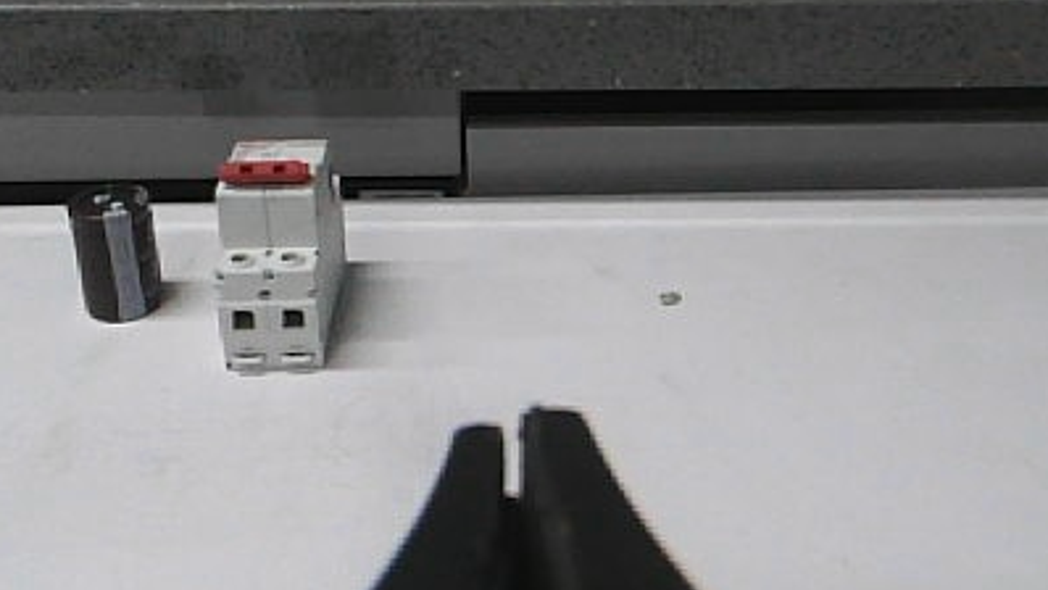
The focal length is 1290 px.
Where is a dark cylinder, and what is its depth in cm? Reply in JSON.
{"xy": [111, 222], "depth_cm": 47.1}
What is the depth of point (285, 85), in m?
0.56
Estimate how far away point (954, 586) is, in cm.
36.0
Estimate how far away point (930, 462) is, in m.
0.41
